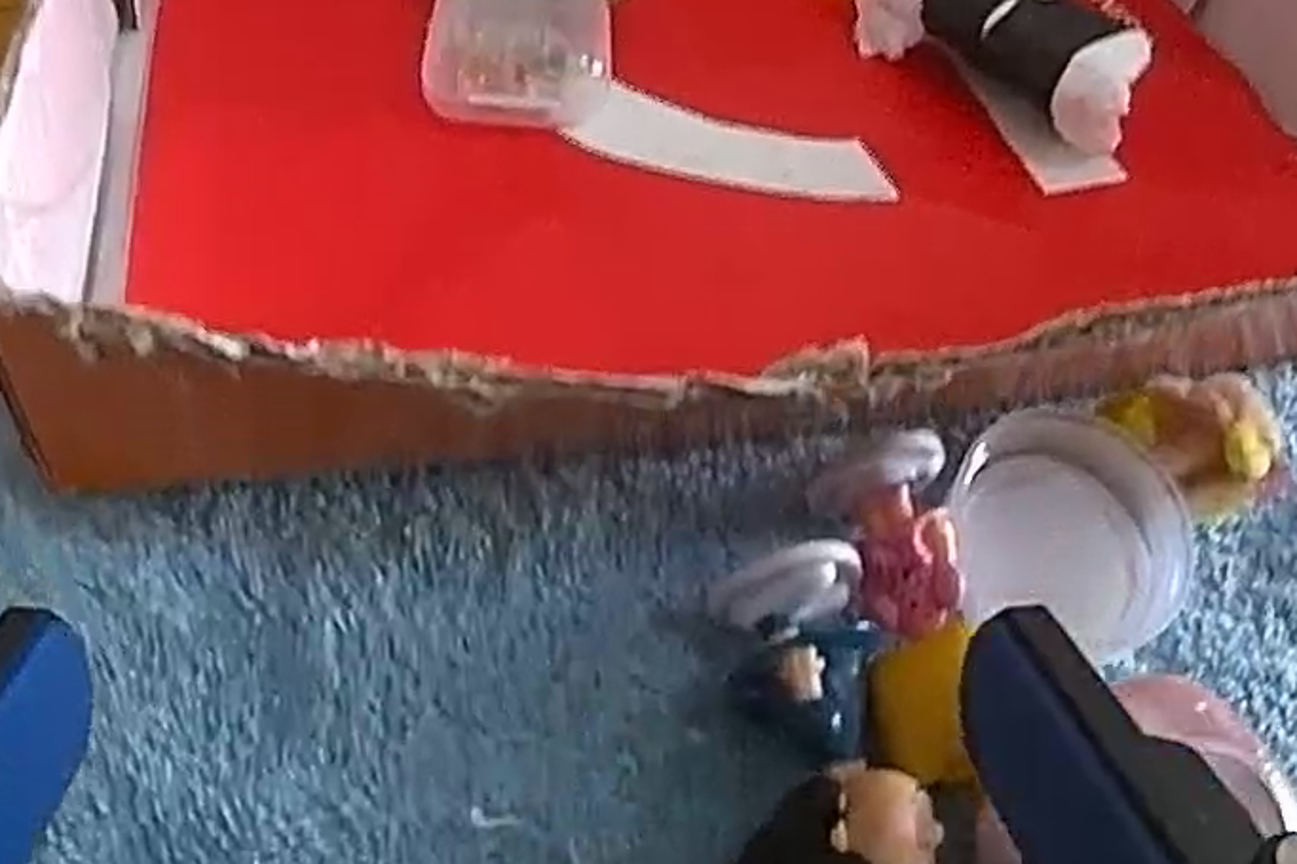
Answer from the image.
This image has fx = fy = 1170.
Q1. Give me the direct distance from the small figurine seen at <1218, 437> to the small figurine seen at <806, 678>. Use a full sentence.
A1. The small figurine seen at <806, 678> lies at a distance from the small figurine seen at <1218, 437> of about 3.3 inches.

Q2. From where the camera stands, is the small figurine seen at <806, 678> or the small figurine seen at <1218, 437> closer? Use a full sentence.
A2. Checking the small figurine seen at <806, 678> against the small figurine seen at <1218, 437>, the one with less depth is the small figurine seen at <806, 678>.

